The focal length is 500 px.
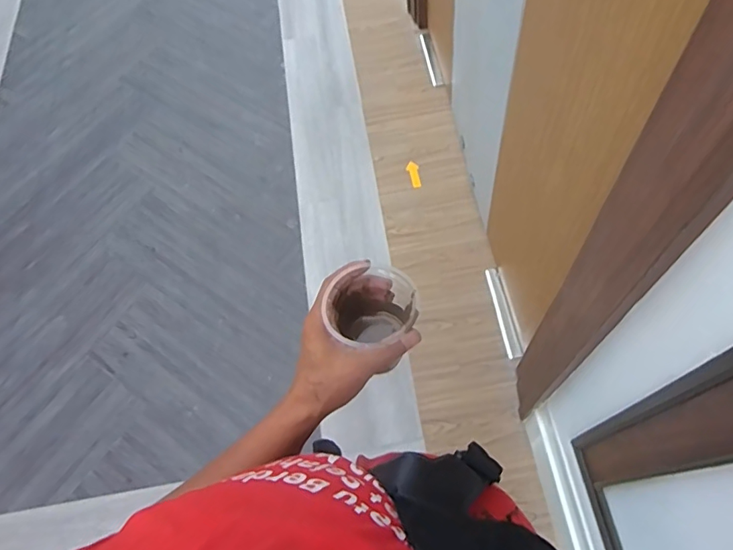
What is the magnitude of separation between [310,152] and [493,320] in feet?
3.06

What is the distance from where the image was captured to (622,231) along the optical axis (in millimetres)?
633

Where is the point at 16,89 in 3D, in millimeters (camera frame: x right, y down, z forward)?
(-1396, -744, 2119)

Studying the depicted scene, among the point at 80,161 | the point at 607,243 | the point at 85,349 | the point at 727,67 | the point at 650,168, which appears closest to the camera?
the point at 727,67

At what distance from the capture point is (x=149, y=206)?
6.060ft

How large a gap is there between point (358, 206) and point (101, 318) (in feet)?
3.00

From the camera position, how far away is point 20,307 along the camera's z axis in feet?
5.59

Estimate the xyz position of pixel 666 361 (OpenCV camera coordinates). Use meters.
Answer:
(0.379, 0.110, 0.606)

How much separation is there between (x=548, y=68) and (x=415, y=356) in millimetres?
942

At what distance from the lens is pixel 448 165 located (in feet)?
6.05

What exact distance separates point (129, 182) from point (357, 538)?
189.1 cm

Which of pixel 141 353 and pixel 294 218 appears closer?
pixel 141 353

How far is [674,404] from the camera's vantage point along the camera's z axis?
61.3 centimetres

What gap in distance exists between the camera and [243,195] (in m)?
1.88

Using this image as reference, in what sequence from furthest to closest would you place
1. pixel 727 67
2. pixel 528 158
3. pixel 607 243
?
1. pixel 528 158
2. pixel 607 243
3. pixel 727 67

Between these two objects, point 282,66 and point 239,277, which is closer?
point 239,277

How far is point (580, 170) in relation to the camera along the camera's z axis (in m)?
0.85

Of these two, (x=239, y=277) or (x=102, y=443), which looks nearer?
(x=102, y=443)

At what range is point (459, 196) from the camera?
1768 mm

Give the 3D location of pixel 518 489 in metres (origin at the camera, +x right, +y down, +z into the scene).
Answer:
(0.420, 0.591, 1.354)

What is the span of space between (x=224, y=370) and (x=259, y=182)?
0.71 meters

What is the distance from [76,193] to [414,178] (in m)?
1.22

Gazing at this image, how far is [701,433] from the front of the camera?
568mm
